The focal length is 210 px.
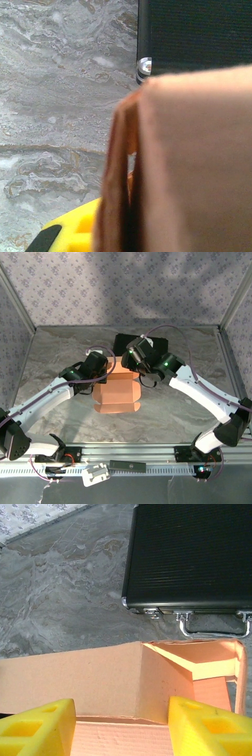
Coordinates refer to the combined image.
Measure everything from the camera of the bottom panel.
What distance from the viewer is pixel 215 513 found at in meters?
0.312

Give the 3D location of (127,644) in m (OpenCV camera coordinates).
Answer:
(0.001, 0.008, 0.106)

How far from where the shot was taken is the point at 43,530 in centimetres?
59.8

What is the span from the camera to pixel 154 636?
14.92 inches

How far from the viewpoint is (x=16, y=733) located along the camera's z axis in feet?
0.230

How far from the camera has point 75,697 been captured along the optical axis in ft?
0.338

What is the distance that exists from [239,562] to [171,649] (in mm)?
238

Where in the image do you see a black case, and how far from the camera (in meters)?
(208, 556), 0.303 meters

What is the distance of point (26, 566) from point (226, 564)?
0.538 meters

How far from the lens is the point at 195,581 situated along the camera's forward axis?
0.303 meters

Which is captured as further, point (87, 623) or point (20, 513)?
point (20, 513)

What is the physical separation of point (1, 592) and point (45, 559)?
18.8 cm

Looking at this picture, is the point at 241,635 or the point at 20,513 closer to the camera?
the point at 241,635

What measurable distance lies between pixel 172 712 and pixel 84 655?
5.5 cm

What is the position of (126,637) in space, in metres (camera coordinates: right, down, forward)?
(0.001, 0.015, 0.402)

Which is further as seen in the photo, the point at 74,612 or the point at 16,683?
the point at 74,612

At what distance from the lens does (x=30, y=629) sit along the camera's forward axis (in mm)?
525

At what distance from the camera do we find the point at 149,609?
1.118 ft
